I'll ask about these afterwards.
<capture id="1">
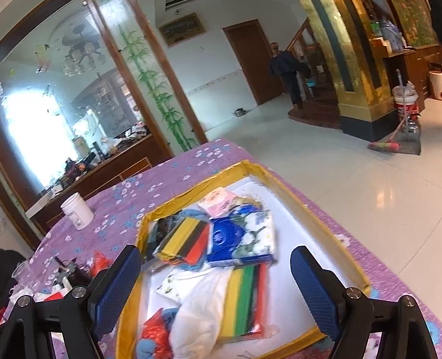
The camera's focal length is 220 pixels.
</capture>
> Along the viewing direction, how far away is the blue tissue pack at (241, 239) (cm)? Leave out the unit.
21.9
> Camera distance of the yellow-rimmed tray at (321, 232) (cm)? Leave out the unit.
19.2
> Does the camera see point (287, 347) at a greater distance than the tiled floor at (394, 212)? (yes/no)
no
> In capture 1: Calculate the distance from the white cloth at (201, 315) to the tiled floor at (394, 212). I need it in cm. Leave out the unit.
133.8
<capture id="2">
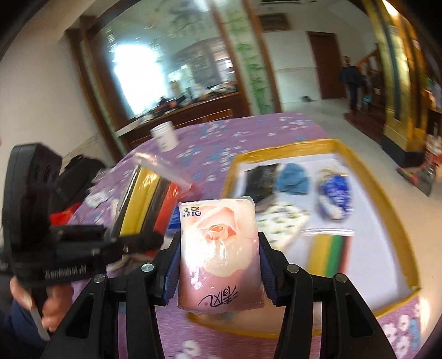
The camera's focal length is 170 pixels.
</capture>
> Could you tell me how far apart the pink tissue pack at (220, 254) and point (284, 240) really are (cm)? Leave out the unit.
10.7
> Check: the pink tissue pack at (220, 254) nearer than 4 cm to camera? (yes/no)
no
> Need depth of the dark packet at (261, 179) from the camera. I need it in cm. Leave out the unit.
25.7
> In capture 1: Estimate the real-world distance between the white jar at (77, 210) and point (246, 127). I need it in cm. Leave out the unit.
340.1
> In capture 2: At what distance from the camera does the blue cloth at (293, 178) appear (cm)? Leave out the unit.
24.9
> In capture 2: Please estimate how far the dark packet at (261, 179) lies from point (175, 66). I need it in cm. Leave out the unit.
146.0
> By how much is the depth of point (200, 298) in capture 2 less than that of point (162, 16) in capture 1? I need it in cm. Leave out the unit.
351.5
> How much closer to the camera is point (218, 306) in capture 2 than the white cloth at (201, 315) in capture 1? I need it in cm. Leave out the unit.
7.7
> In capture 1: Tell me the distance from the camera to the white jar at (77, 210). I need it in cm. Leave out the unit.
60.5
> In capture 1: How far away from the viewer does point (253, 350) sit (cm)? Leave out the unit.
14.2
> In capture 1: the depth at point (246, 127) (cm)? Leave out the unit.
371.3
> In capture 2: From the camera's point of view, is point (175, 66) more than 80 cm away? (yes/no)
yes
